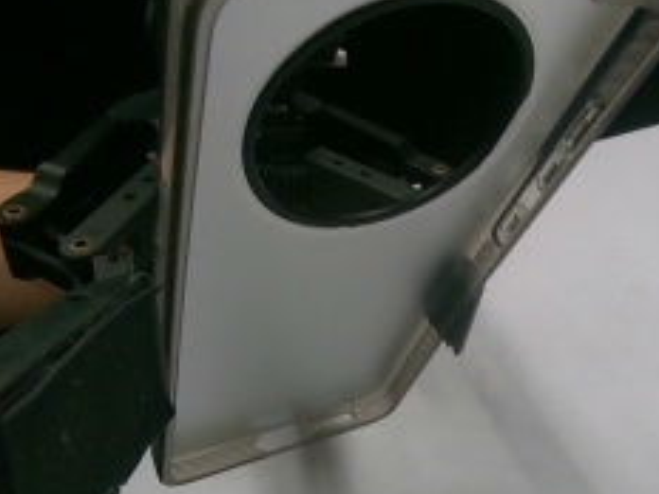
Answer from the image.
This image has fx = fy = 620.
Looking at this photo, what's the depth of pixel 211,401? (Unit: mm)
175 mm
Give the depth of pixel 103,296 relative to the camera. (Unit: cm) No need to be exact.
8 cm
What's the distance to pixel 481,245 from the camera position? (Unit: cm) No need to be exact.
15 cm
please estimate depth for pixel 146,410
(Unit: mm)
86 mm
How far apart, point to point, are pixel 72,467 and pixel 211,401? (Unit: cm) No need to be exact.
11 cm
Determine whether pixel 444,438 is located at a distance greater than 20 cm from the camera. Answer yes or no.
yes
